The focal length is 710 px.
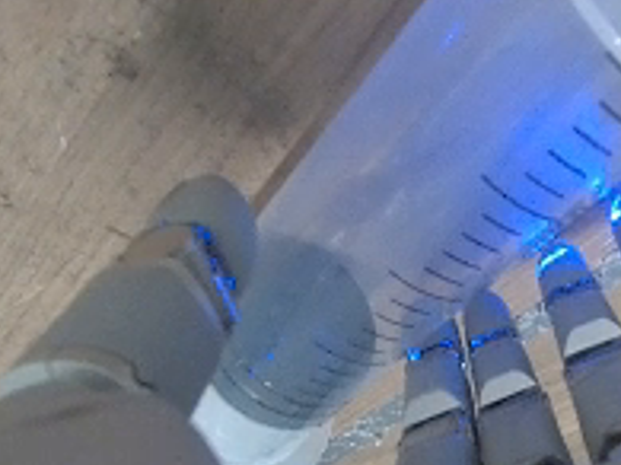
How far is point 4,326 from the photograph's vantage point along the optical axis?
9.98 inches

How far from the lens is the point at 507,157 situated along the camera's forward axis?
0.391 ft

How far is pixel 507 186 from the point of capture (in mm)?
122

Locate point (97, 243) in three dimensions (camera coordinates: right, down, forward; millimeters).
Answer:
(-55, 4, 221)

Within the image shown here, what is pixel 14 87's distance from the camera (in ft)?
0.590

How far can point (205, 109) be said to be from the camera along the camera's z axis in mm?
181

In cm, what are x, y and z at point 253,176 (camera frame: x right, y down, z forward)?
(-1.2, -1.3, 19.7)

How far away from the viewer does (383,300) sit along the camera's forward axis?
15.1cm

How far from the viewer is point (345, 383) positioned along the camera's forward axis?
7.17 inches

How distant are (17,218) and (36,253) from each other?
1.5cm

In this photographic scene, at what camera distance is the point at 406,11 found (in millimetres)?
157

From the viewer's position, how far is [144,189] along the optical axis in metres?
0.202

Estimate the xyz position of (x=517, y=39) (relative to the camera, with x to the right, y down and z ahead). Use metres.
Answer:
(0.033, -0.028, 0.113)

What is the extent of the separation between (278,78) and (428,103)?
0.056 metres
